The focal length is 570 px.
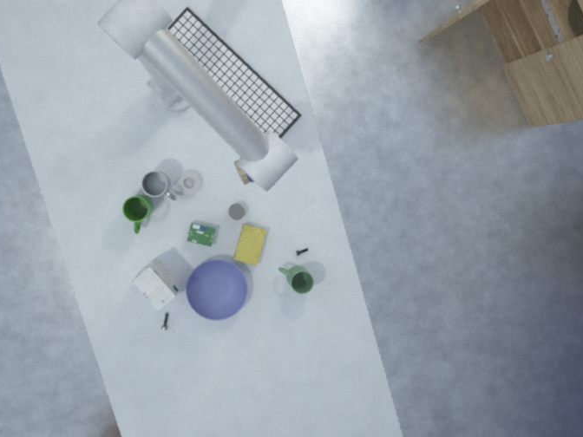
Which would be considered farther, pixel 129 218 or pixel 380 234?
pixel 380 234

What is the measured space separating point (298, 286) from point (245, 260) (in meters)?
0.176

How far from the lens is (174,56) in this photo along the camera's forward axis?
946mm

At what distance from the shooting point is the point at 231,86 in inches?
61.71

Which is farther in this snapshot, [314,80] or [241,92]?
[314,80]

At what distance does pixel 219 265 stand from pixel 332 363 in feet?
1.466

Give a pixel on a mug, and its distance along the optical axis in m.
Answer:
(299, 279), 1.649 m

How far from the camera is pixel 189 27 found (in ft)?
5.051

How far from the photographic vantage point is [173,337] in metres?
1.616

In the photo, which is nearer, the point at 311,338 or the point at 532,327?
the point at 311,338

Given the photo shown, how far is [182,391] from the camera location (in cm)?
163.2

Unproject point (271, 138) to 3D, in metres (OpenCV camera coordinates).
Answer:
(-0.040, -0.155, 1.097)

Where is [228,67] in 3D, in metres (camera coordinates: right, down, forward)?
(-0.174, -0.420, 1.562)

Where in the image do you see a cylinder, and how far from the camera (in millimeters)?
[236,211], 1581 millimeters

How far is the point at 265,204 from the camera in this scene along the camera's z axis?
5.324 feet

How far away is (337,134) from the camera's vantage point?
239.1 centimetres

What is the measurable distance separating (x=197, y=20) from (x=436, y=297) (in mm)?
1583

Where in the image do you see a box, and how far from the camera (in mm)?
(157,283), 1428 mm

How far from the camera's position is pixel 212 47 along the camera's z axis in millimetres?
1552

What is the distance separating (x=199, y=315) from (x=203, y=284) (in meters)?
0.089
